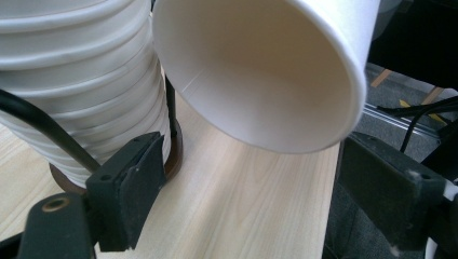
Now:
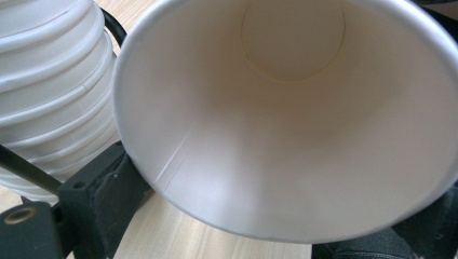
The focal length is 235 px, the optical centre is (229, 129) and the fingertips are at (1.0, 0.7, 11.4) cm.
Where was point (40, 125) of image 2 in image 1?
[84, 100]
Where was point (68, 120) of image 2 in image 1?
[108, 98]
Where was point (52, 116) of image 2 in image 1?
[95, 92]
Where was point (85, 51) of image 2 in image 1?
[133, 32]
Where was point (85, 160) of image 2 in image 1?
[117, 138]
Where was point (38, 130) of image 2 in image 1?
[81, 104]
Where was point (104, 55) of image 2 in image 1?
[146, 38]
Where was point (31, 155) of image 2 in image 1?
[72, 128]
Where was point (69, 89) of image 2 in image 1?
[114, 67]
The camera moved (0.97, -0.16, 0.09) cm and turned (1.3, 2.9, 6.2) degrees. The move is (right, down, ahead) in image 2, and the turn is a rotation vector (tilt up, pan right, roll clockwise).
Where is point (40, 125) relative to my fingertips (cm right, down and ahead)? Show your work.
In image 1: (84, 100)
Lens distortion: small
Without the rotation = (84, 100) rotated by (-1.3, -2.9, -6.2) degrees = (65, 121)
Shift in x = 65 - 40 = 25 px
Pixels from centre = 65 - 229 = -164 px
Depth = (focal length * move right - pixels from centre * move ahead) / shift = (235 * 0.97 - (-164) * 0.09) / 25 = (227.95 - (-14.76)) / 25 = 242.71 / 25 = 9.7 cm
Right of the camera = (x - centre x) * depth / focal length = (40 - 229) * 9.7 / 235 = -7.8 cm
Down from the camera = (y - centre y) * depth / focal length = (125 - 129) * 9.7 / 235 = -0.2 cm
Offset = (right, down, depth) - fingertips = (-7.8, -0.2, 9.7) - (1.0, 0.7, 11.4) = (-8.8, -0.9, -1.7) cm
Between the fingers? no
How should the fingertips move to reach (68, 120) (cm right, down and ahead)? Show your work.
In image 1: (108, 98)
Lens distortion: small
Without the rotation = (108, 98) rotated by (-1.3, -2.9, -6.2) degrees = (90, 117)
Shift in x = 90 - 68 = 22 px
Pixels from centre = 90 - 229 = -139 px
Depth = (focal length * move right - pixels from centre * move ahead) / shift = (235 * 0.97 - (-139) * 0.09) / 22 = (227.95 - (-12.51)) / 22 = 240.46 / 22 = 10.9 cm
Right of the camera = (x - centre x) * depth / focal length = (68 - 229) * 10.9 / 235 = -7.5 cm
Down from the camera = (y - centre y) * depth / focal length = (120 - 129) * 10.9 / 235 = -0.4 cm
Offset = (right, down, depth) - fingertips = (-7.5, -0.4, 10.9) - (1.0, 0.7, 11.4) = (-8.5, -1.1, -0.5) cm
Between the fingers? no
